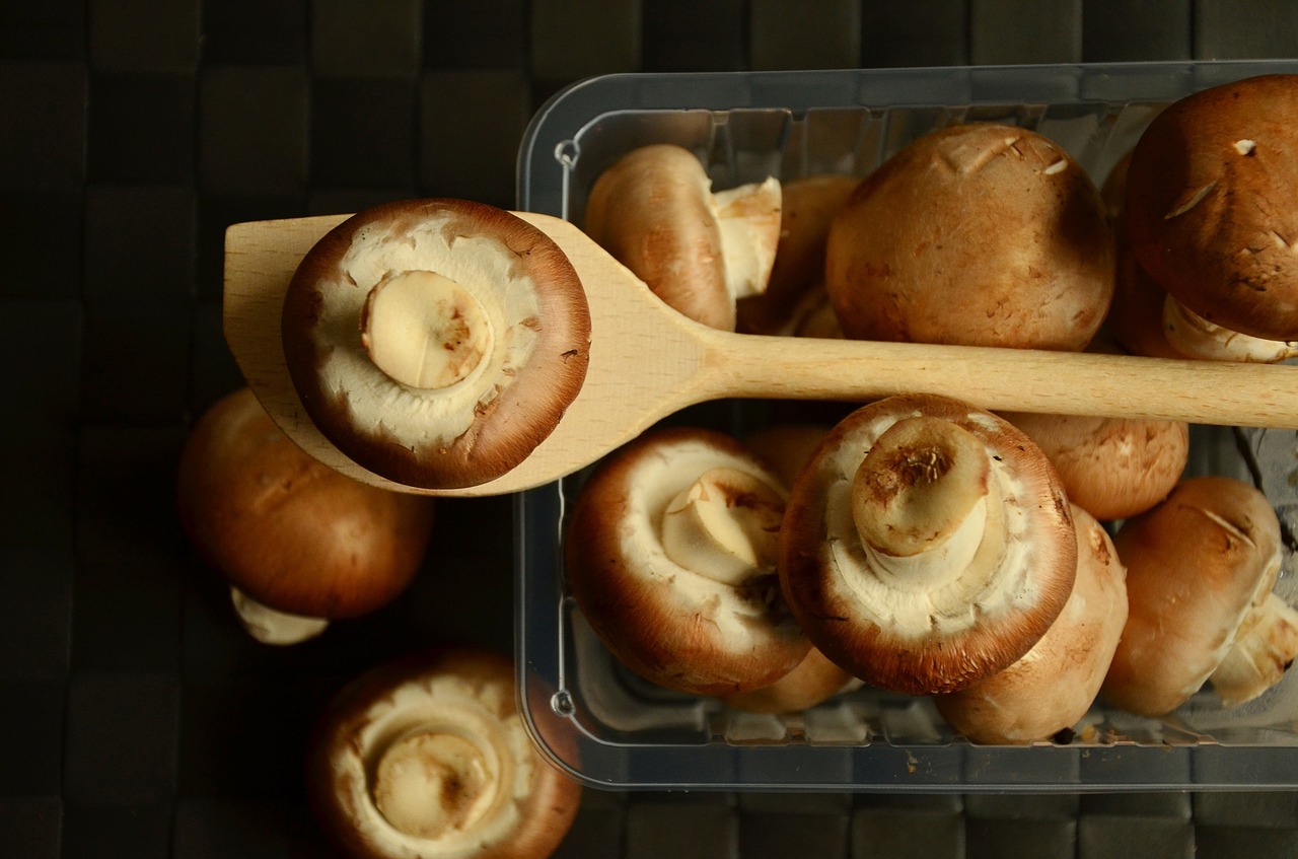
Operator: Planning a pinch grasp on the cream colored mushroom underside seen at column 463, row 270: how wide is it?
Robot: 3.9 cm
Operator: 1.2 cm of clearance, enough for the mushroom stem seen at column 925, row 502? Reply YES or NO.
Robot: NO
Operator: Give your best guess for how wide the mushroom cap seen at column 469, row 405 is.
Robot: 5.3 cm
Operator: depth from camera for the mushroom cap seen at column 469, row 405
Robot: 25.4 cm
